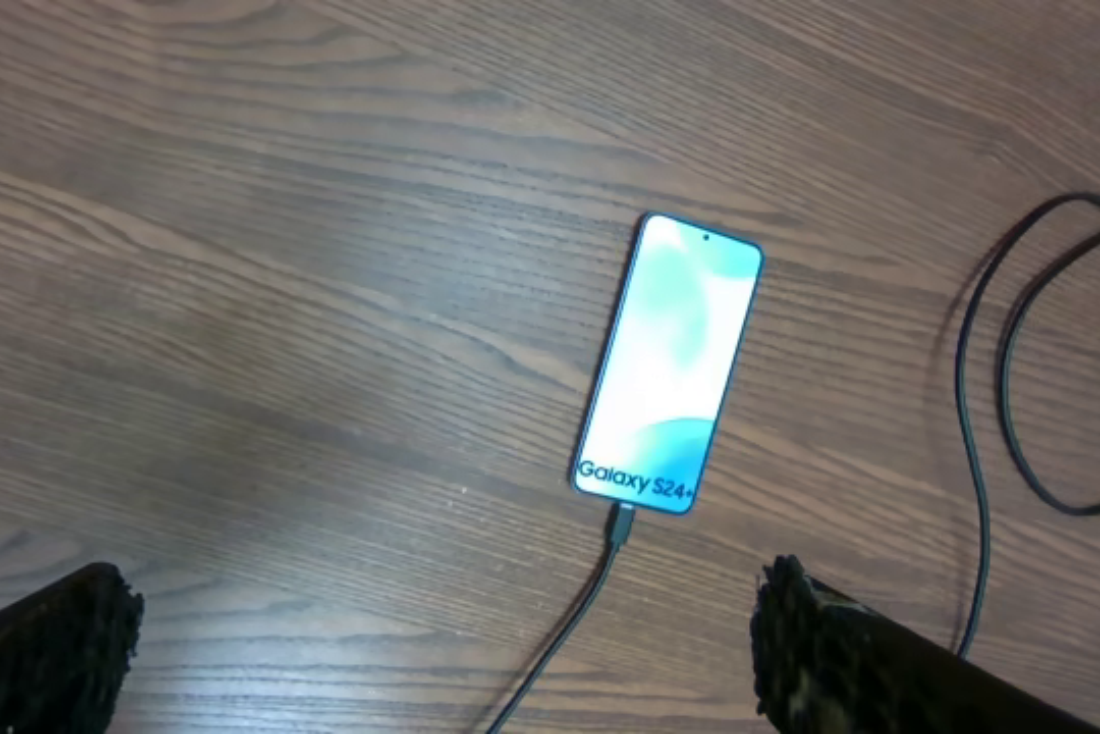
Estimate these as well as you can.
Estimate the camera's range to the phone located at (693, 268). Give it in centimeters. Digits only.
36

